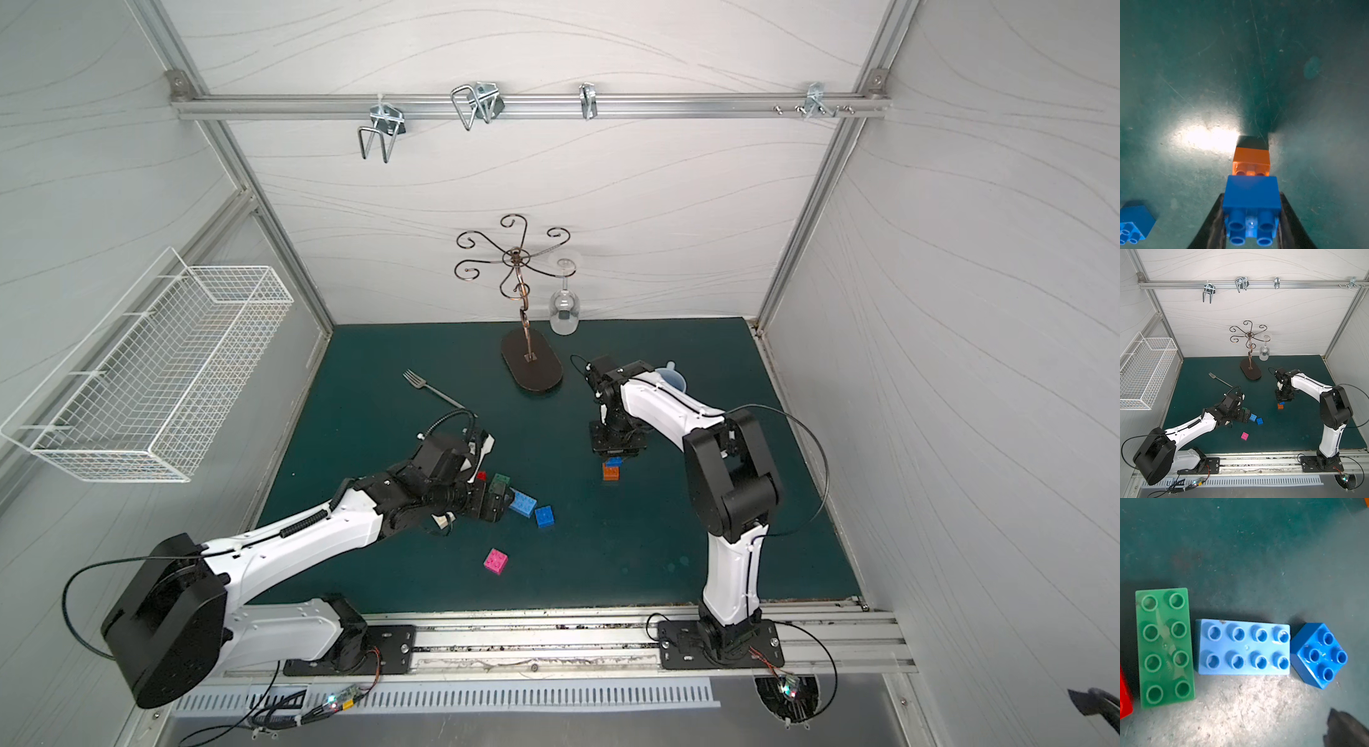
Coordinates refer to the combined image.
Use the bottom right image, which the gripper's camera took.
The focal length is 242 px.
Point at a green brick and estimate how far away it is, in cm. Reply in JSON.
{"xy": [1164, 647], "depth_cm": 13.9}
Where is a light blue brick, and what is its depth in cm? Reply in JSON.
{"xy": [1244, 647], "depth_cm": 15.3}
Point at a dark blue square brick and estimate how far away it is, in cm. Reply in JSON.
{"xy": [1319, 654], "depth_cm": 16.3}
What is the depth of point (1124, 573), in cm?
15.7
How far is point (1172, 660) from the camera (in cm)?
13.9
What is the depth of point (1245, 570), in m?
0.181
